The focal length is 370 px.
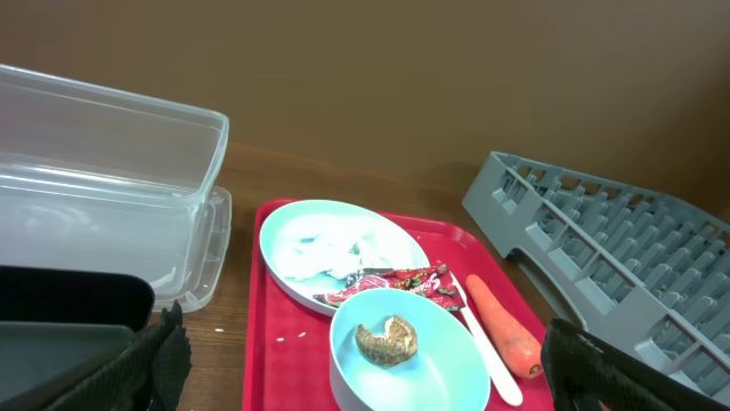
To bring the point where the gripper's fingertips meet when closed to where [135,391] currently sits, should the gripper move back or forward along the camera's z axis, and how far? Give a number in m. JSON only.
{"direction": "back", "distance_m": 0.020}

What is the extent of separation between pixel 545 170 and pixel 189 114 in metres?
0.567

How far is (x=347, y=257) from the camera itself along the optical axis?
16.11 inches

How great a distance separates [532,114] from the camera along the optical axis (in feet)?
2.093

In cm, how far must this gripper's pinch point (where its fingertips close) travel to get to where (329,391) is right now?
20.5

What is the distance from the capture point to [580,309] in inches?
16.03

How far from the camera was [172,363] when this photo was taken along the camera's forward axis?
0.089m

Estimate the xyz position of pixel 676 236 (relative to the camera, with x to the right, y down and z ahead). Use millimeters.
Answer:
(560, 54, 661)

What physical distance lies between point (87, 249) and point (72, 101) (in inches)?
5.80

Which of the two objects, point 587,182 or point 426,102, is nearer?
point 426,102

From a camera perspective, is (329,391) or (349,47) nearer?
(329,391)

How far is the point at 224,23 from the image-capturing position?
1.603 feet

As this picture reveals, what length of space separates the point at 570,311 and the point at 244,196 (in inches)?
16.13

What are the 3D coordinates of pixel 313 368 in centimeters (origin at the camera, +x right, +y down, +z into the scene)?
(-4.1, 12.4, 28.3)

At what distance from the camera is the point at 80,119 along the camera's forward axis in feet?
1.173

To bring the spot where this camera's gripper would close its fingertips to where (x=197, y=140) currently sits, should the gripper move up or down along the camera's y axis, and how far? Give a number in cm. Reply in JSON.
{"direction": "up", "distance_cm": 10.3}

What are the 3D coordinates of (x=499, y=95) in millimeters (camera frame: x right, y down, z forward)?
(218, -183, 608)

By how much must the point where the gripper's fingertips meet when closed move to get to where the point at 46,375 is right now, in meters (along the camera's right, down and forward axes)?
(-0.193, 0.068, 0.126)

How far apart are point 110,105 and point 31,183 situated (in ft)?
0.356

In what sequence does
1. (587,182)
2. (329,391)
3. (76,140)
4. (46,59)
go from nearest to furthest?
(329,391), (76,140), (46,59), (587,182)

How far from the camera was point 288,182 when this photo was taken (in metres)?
0.522

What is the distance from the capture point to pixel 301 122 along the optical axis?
1.906 ft

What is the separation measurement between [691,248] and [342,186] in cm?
64.8

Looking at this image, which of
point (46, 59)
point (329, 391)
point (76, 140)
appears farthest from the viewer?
point (46, 59)

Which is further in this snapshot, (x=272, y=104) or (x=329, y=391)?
(x=272, y=104)

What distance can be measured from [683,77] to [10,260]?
94.8cm

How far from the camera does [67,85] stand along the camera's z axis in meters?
0.341
